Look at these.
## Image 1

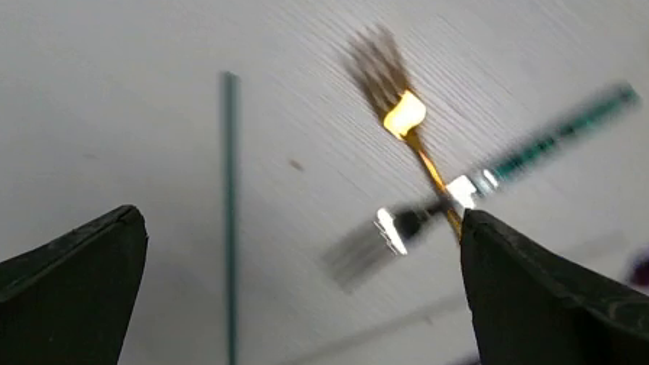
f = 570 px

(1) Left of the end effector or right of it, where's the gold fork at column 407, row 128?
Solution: right
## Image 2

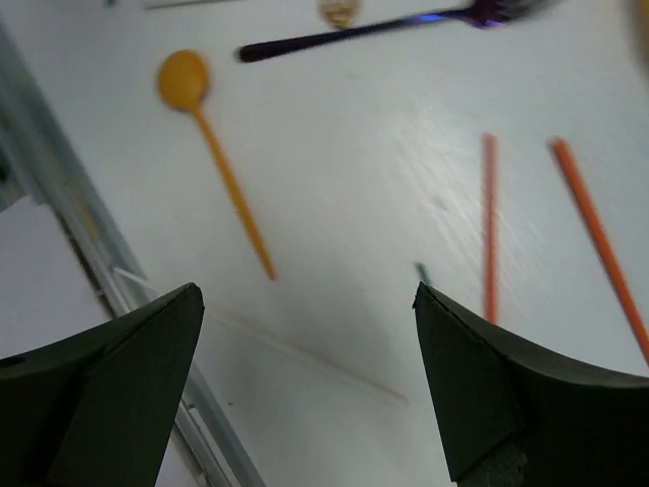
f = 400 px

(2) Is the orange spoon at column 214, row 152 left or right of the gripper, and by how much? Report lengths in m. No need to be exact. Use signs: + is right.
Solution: -0.07
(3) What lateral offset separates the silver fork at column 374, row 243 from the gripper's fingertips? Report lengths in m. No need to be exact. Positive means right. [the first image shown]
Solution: 0.04
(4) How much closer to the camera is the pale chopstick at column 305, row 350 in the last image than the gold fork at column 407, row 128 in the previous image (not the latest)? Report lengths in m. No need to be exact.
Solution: 0.06
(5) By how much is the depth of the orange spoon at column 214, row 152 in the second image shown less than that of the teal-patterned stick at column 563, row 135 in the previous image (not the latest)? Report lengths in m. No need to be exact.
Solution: 0.06
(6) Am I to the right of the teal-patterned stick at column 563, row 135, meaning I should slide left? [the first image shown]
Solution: No.
